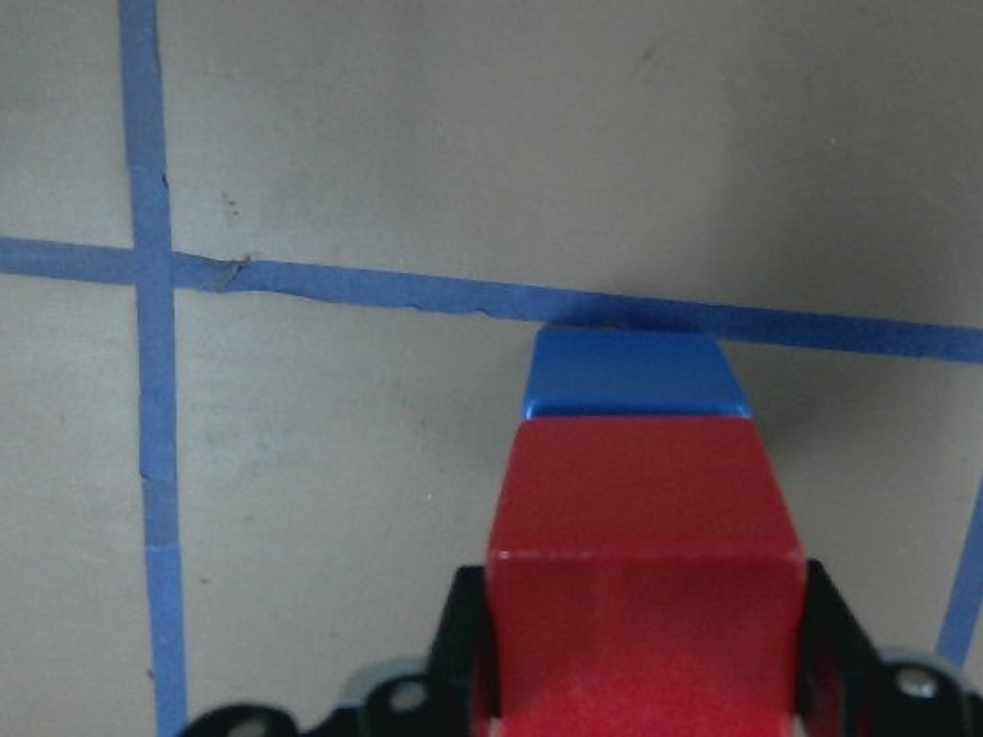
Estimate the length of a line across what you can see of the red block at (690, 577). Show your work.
Actual size: about 4.8 cm
Opposite edges: (487, 577), (803, 577)
Size in the image = 803 - 487 = 316 px
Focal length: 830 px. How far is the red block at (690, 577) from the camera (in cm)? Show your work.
Depth = focal length * actual size / size in the image = 830 * 4.8 / 316 = 12.6 cm
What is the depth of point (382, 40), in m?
0.203
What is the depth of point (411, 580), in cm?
24.6
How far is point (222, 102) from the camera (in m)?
0.208
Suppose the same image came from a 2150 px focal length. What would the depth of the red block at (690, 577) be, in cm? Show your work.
Depth = focal length * actual size / size in the image = 2150 * 4.8 / 316 = 32.7 cm
